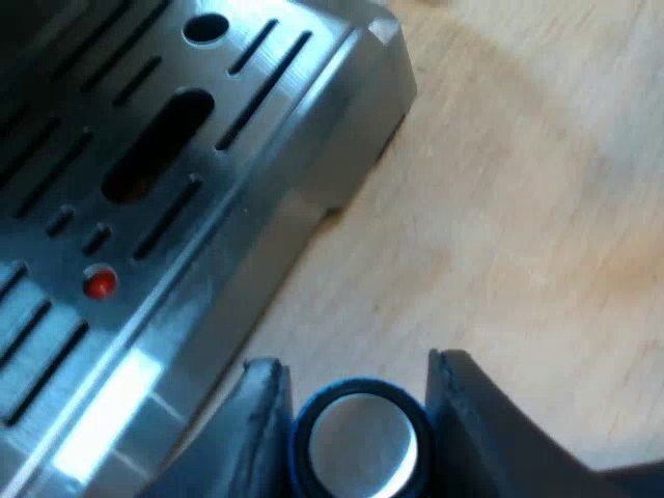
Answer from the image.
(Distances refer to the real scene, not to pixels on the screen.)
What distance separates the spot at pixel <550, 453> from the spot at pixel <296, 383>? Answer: Roughly 17.0 cm in a straight line.
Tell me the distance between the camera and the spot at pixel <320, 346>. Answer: That's 25.1 cm.
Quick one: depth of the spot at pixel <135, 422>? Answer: 19.0 cm, roughly.
